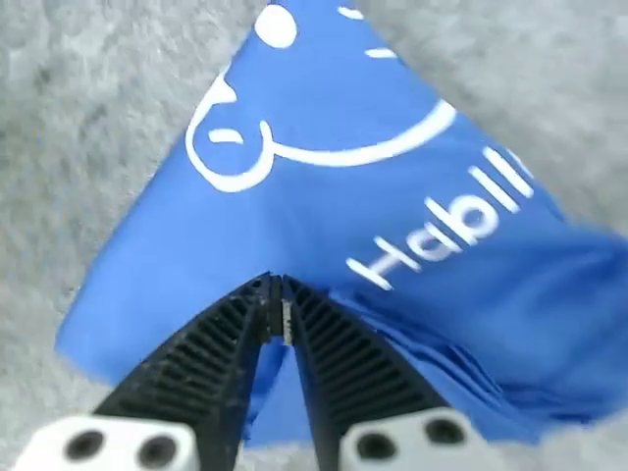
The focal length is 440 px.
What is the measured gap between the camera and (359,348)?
0.335ft

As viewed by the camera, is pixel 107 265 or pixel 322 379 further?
pixel 107 265

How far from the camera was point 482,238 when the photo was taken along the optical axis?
153 mm

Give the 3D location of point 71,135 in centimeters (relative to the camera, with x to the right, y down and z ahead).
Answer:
(-8.4, -3.3, 15.9)

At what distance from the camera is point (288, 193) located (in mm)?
149

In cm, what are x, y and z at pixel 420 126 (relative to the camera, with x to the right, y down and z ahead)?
(3.6, -3.3, 14.2)

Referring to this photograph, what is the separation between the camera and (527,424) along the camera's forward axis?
0.541 feet

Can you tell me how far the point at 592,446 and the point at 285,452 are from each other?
0.150 meters

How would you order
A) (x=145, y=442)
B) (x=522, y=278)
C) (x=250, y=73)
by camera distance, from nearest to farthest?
1. (x=145, y=442)
2. (x=250, y=73)
3. (x=522, y=278)

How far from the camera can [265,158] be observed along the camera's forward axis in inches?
5.70

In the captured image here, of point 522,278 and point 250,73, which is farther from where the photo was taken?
point 522,278

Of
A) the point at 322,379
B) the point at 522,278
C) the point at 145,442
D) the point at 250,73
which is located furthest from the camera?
the point at 522,278

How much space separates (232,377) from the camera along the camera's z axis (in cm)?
9.4

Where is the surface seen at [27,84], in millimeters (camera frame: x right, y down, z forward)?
(-95, -49, 152)

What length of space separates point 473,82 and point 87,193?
0.142 metres

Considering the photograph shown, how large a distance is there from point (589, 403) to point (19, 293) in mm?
231

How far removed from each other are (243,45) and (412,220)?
78mm

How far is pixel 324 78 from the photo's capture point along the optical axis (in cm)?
13.8

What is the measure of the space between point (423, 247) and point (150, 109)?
0.346ft

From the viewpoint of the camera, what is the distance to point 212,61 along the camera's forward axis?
0.146 meters

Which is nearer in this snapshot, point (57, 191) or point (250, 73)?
point (250, 73)

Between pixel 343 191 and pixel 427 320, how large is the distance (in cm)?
5.6

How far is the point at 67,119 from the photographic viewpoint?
0.156 m
